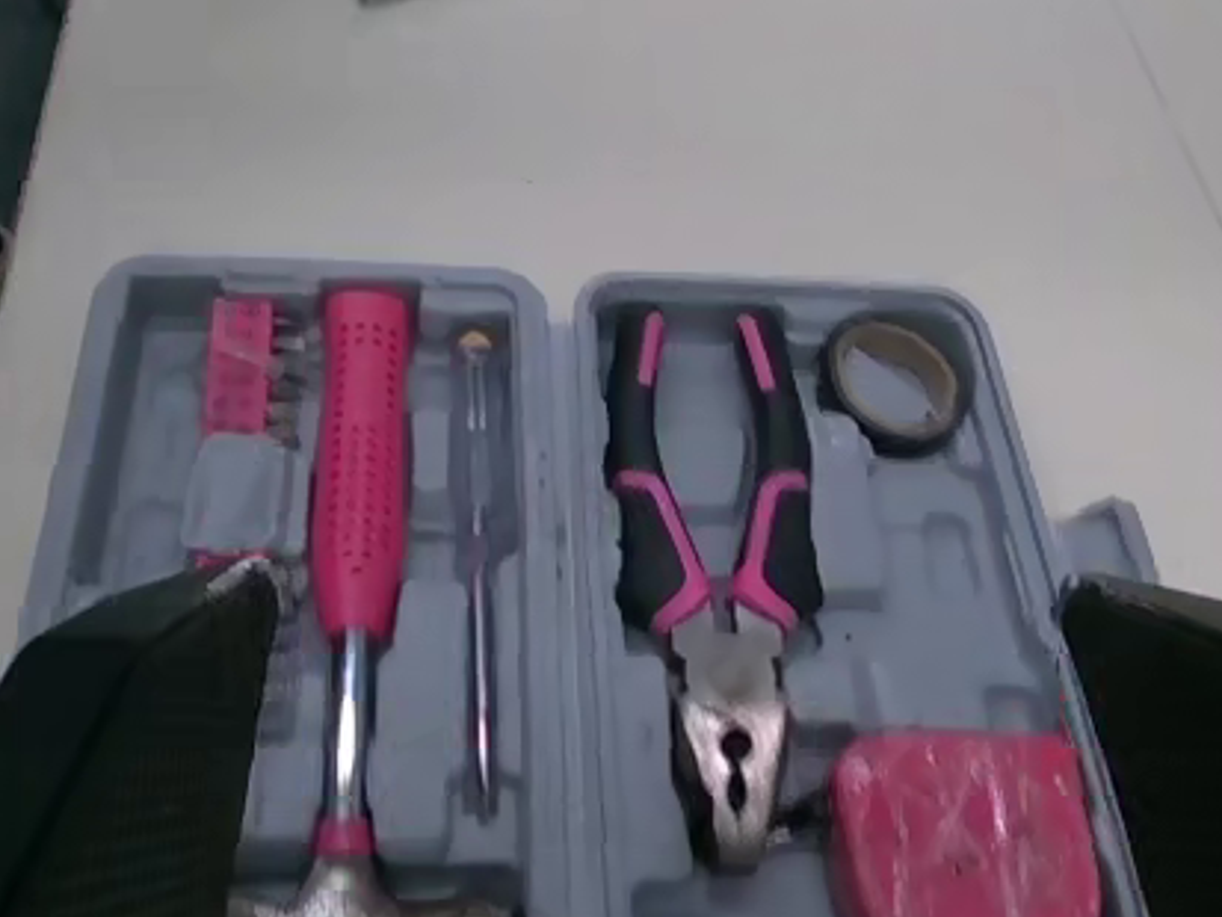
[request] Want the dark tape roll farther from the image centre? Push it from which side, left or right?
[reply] Left
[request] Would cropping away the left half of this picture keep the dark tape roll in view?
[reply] Yes
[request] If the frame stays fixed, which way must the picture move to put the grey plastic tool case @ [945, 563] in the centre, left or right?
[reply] Left
